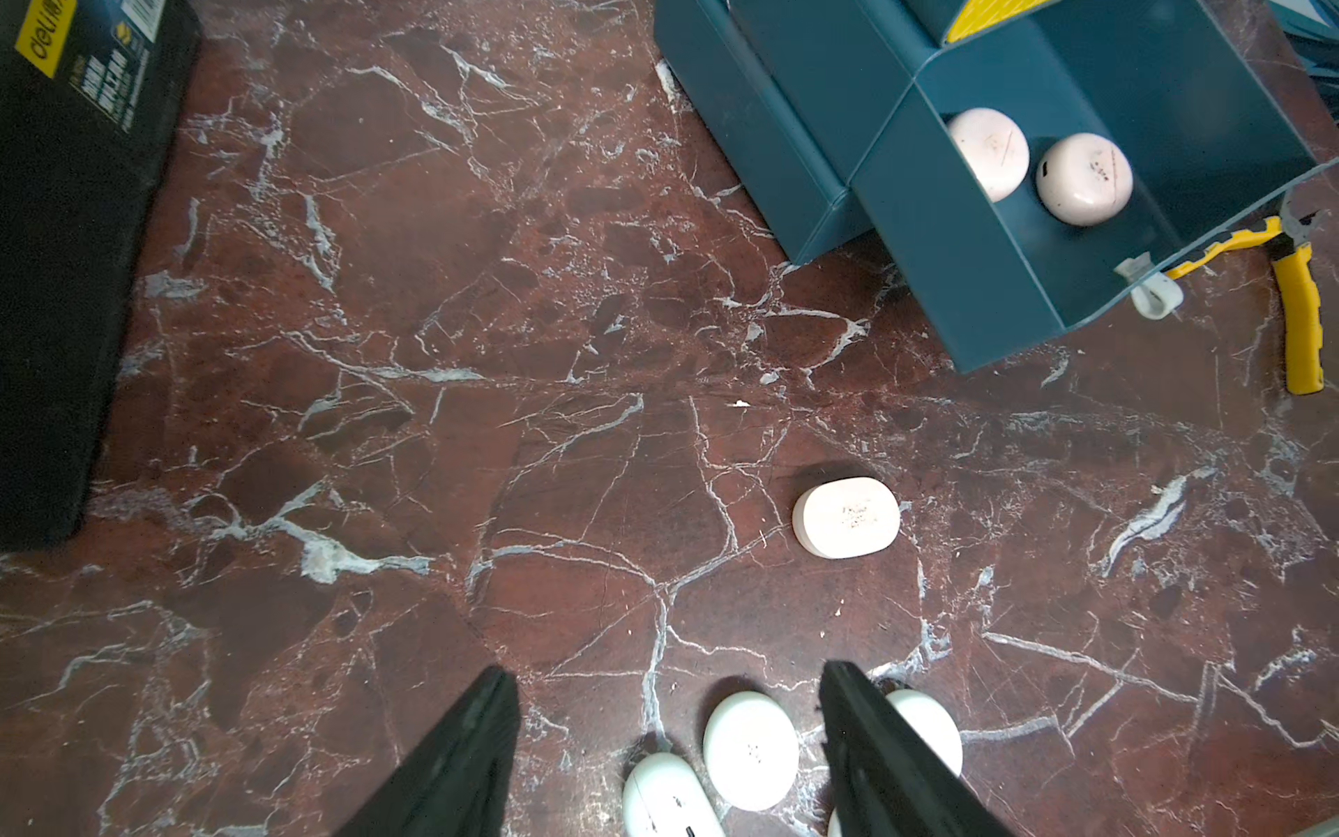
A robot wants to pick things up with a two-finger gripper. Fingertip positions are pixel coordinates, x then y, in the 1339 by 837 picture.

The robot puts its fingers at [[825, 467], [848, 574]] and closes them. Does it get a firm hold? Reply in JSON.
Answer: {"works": true}

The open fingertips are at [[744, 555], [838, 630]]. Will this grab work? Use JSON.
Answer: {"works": false, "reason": "misses"}

